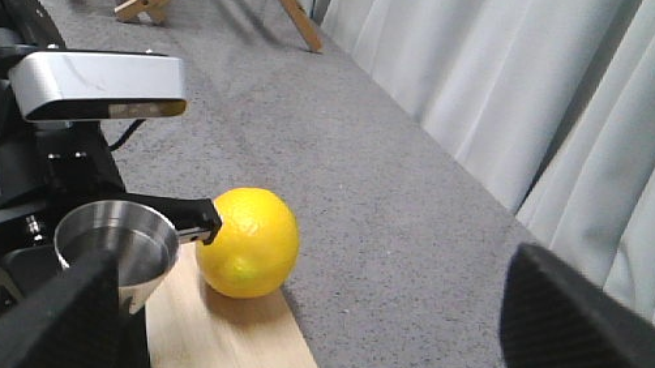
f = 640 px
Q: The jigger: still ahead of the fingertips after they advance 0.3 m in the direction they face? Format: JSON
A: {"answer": false}
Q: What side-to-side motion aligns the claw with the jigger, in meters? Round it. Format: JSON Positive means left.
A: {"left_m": 0.08}
